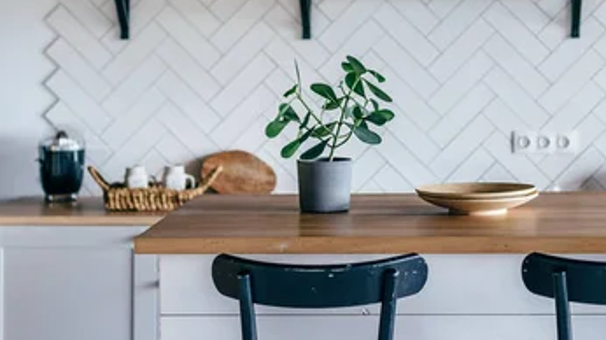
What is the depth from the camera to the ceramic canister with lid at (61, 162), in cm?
505.9
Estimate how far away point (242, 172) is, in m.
5.20
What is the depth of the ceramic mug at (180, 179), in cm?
503.1
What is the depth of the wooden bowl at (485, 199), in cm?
348.0
